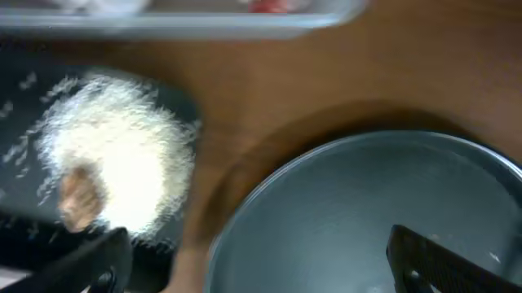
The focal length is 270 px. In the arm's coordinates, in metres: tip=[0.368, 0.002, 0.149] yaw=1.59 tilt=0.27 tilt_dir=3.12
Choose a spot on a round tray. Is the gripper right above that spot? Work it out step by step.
Round tray: at (367, 195)
Going straight down, the gripper lands at: (259, 153)
Error right in the picture ≈ 0.103 m
Error up in the picture ≈ -0.041 m
Picture right, in the arm's axes = (cos(yaw), sin(yaw)) = (cos(1.59), sin(1.59)) = (-0.019, 1.000)
Picture up, in the arm's axes = (-sin(yaw), cos(yaw)) = (-1.000, -0.019)
Move = error right × picture right + error up × picture up = 0.103 × (-0.019, 1.000) + (-0.041) × (-1.000, -0.019) = (0.039, 0.104) m
Target = tip + move = (0.368, 0.002) + (0.039, 0.104) = (0.407, 0.106) m
Length of the move = √(0.039² + 0.104²) = 0.111 m
Lined up (within 0.02 m)? 0.111 ≥ 0.02, so no
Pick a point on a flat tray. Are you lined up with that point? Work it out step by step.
Flat tray: at (20, 98)
Going straight down, the gripper lands at: (259, 153)
Error right in the picture ≈ -0.208 m
Error up in the picture ≈ 0.050 m
Picture right, in the arm's axes = (cos(yaw), sin(yaw)) = (cos(1.59), sin(1.59)) = (-0.019, 1.000)
Picture up, in the arm's axes = (-sin(yaw), cos(yaw)) = (-1.000, -0.019)
Move = error right × picture right + error up × picture up = -0.208 × (-0.019, 1.000) + 0.050 × (-1.000, -0.019) = (-0.046, -0.209) m
Target = tip + move = (0.368, 0.002) + (-0.046, -0.209) = (0.322, -0.207) m
Length of the move = √((-0.046)² + (-0.209)²) = 0.214 m
Lined up (within 0.02 m)? 0.214 ≥ 0.02, so no
